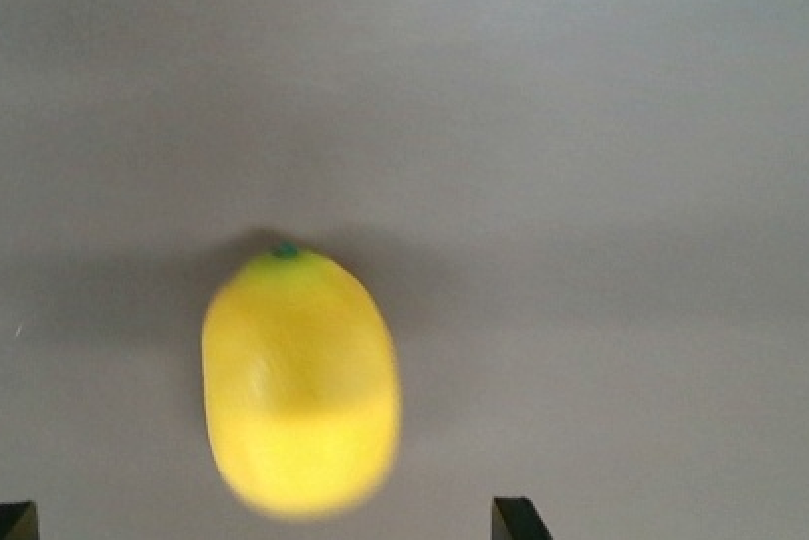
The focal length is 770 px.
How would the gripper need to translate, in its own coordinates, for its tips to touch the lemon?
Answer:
0.006m to the right, 0.022m up and 0.062m forward
